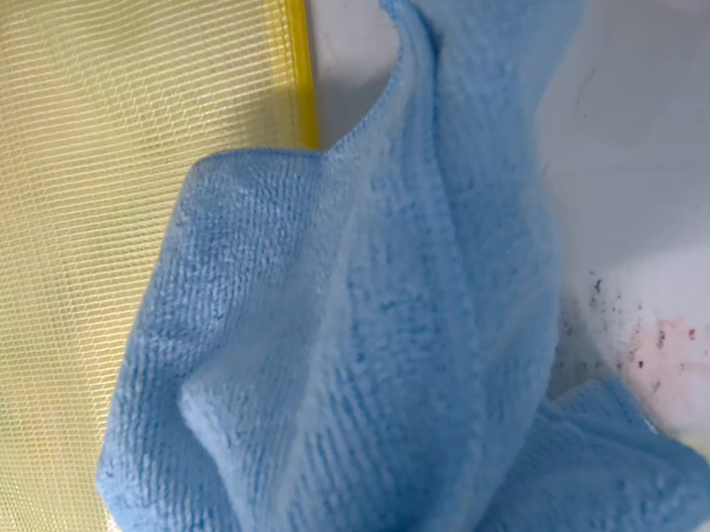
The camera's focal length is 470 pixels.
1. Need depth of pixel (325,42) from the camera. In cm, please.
Roughly 18.8 centimeters from the viewpoint.
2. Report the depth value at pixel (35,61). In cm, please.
That's 20.1 centimeters.
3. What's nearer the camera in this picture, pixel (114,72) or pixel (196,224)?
The nearer one is pixel (196,224).
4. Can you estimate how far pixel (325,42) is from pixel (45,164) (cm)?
Somewhere around 13.3 centimeters.
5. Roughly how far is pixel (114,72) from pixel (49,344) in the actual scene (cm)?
Close to 12.0 centimeters.
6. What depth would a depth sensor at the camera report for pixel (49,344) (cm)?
The camera is 20.8 centimeters from pixel (49,344).
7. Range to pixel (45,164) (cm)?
That's 20.2 centimeters.
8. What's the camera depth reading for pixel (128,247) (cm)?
Looks like 20.0 centimeters.
